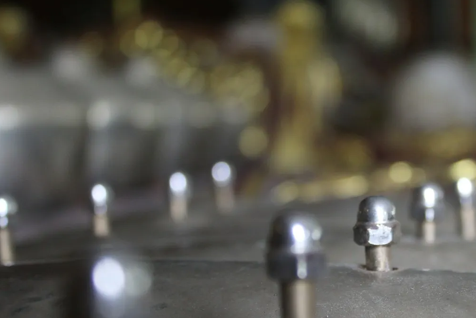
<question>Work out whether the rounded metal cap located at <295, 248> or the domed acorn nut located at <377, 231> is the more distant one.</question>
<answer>domed acorn nut</answer>
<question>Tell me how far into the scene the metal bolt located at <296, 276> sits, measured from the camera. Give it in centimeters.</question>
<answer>26.4</answer>
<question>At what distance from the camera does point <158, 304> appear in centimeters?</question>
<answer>32.1</answer>
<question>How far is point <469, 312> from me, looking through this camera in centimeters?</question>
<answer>31.2</answer>
